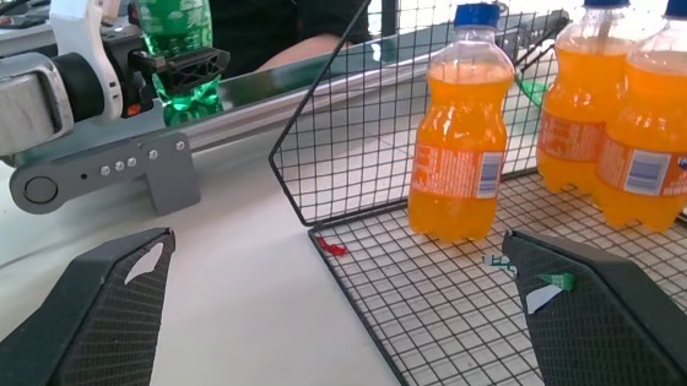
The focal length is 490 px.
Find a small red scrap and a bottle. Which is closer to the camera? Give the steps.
Small red scrap: pixel (333, 249), depth ≈ 35.9 cm
Bottle: pixel (460, 136), depth ≈ 31.3 cm
Comparison: 31.3 < 35.9
Answer: bottle
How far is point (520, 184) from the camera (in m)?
0.411
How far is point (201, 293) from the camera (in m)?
0.331
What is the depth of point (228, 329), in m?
0.301
